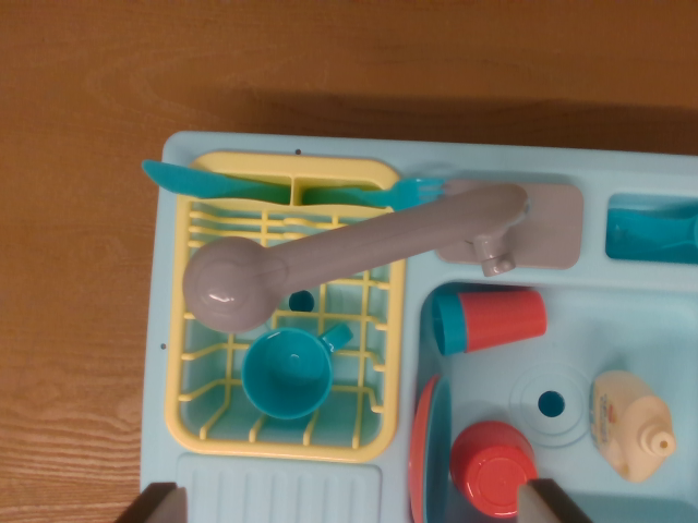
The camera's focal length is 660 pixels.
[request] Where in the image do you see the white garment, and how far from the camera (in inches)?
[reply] I can't spot any white garment.
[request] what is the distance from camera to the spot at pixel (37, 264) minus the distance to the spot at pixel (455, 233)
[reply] With the spot at pixel (455, 233) set to zero depth, the spot at pixel (37, 264) sits at 10.8in.
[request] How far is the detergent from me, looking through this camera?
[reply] The estimated depth of the detergent from the camera is 15.0in.
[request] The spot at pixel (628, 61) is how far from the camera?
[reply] Judging by eye, the spot at pixel (628, 61) is 19.6in from the camera.
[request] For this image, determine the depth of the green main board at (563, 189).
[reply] I can't find the green main board in this picture.
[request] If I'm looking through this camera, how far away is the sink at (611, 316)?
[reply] Along the camera's viewing axis, the sink at (611, 316) is 18.0in out.
